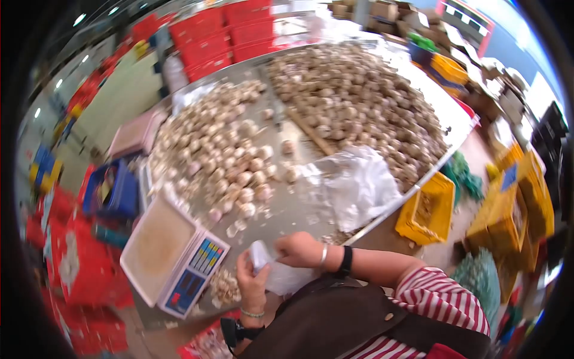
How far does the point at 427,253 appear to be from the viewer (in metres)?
1.141

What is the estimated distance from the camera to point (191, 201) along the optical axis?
626 mm

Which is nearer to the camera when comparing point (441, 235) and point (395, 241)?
point (441, 235)

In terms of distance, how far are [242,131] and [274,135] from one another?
143 mm

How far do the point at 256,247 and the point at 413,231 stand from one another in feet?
3.897

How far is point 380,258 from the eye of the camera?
32.9 centimetres

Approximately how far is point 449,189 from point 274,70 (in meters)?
1.597

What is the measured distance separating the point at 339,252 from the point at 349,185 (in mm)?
304

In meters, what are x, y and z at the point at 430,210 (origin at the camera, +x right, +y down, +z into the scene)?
(1.190, 0.253, 1.254)

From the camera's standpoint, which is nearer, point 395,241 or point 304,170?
point 304,170

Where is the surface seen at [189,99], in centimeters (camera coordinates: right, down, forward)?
(-58.5, -46.3, 83.8)

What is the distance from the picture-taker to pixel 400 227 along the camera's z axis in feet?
3.888

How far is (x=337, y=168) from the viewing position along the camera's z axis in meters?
0.654

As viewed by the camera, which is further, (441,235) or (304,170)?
(441,235)

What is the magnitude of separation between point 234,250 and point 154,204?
1.019 feet

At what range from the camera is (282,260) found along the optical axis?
0.377 m

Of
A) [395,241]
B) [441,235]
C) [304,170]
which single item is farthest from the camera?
[395,241]

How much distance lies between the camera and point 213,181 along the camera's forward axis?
0.624 meters

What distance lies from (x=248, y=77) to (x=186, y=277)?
107.7 centimetres

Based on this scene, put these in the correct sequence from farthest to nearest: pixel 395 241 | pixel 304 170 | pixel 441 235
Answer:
pixel 395 241 > pixel 441 235 > pixel 304 170

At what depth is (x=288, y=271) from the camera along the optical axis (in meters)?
0.400

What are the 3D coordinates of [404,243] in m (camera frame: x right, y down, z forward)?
(0.877, 0.495, 1.205)

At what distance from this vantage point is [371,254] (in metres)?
0.340
